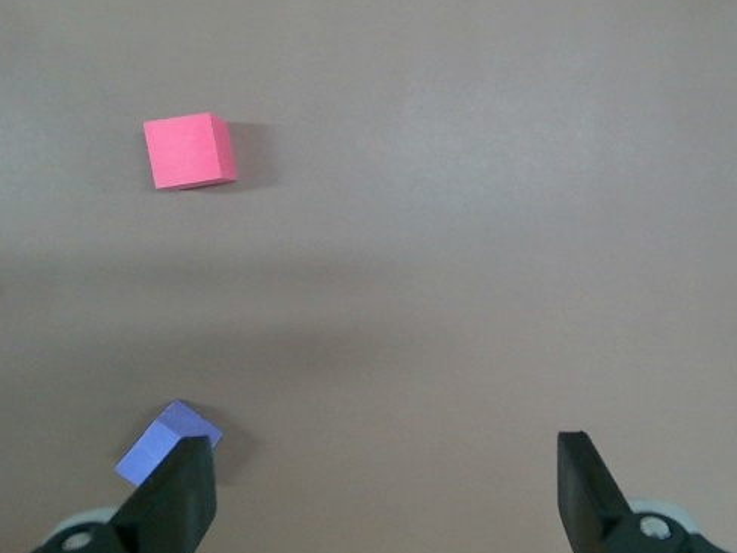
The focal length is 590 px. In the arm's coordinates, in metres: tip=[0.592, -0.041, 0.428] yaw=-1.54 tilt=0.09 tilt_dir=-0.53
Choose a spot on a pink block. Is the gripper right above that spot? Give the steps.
Pink block: at (189, 148)
Going straight down, the gripper lands at: (392, 270)
Error right in the image ≈ -0.176 m
Error up in the image ≈ 0.118 m
Image right, in the arm's axes = (cos(yaw), sin(yaw)) = (cos(-1.54), sin(-1.54)) = (0.031, -1.000)
Image up, in the arm's axes = (-sin(yaw), cos(yaw)) = (1.000, 0.031)
Move = error right × image right + error up × image up = -0.176 × (0.031, -1.000) + 0.118 × (1.000, 0.031) = (0.113, 0.180) m
New position = tip + move = (0.592, -0.041) + (0.113, 0.180) = (0.705, 0.139) m
Length of the move = √(0.113² + 0.180²) = 0.213 m
Lined up (within 0.02 m)? 0.213 ≥ 0.02, so no
